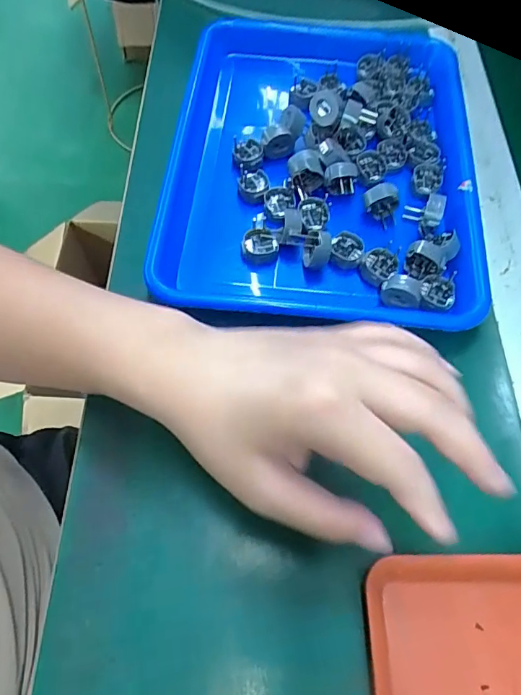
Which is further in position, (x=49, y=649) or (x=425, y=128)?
(x=425, y=128)

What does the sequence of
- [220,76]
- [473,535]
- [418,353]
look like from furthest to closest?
[220,76]
[473,535]
[418,353]

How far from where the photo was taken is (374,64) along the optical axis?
1.577 ft

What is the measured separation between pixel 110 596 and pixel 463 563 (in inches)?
8.02

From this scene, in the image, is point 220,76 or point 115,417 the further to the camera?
point 220,76

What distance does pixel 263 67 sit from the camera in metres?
0.518

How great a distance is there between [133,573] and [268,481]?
0.131 m

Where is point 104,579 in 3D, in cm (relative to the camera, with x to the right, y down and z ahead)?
(-9.2, 13.6, 28.6)

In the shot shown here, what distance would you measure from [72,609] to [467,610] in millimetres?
225

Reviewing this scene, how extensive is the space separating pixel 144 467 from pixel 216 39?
0.434m

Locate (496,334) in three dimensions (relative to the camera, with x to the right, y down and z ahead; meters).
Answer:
(0.177, -0.009, 0.364)

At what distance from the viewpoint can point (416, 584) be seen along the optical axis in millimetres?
273

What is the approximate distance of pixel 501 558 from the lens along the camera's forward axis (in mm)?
273

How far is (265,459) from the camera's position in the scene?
0.215 metres

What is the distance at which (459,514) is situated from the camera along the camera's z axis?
294 millimetres

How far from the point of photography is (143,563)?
292 mm

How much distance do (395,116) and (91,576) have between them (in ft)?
1.422

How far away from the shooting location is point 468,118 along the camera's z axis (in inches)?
17.63

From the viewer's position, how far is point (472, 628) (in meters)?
0.271

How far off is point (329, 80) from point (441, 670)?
0.487 metres

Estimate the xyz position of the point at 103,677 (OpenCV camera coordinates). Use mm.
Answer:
(-87, 183, 269)

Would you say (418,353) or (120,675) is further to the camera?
(120,675)

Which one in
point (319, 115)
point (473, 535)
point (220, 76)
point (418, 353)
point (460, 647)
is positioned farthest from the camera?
point (220, 76)
